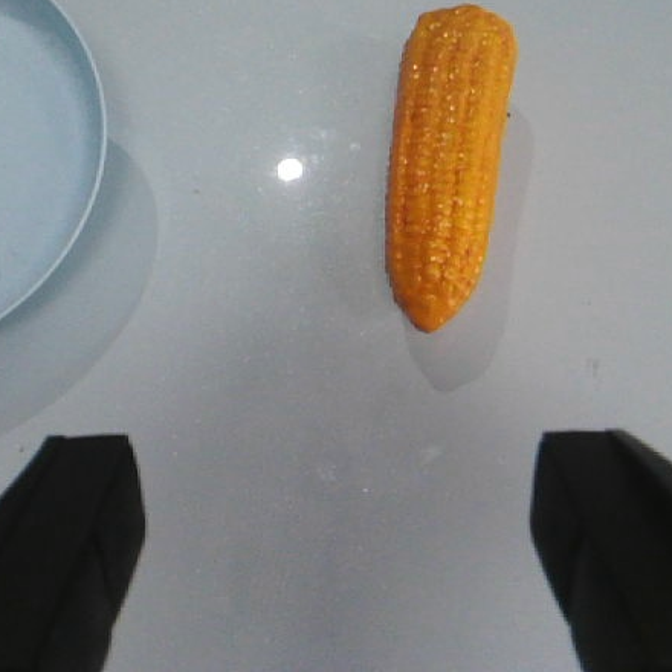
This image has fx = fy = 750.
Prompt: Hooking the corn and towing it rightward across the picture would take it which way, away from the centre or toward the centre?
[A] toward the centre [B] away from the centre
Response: [B] away from the centre

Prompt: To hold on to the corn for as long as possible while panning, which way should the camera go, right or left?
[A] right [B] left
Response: [A] right

